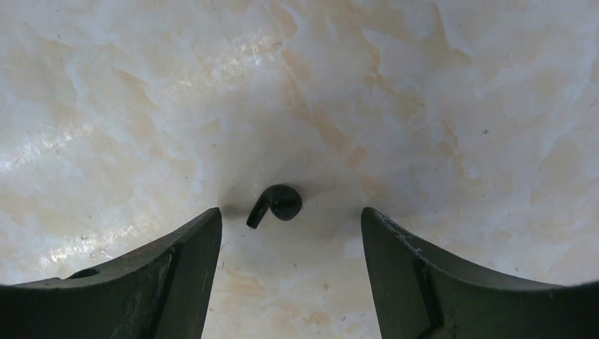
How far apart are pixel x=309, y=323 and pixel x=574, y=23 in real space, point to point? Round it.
19 cm
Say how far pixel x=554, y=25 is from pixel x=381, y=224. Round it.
10 cm
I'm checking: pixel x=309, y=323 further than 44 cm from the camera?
no
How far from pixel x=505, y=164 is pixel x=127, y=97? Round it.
17 cm
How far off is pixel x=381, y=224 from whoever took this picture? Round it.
12 cm
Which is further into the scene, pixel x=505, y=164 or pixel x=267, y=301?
pixel x=267, y=301
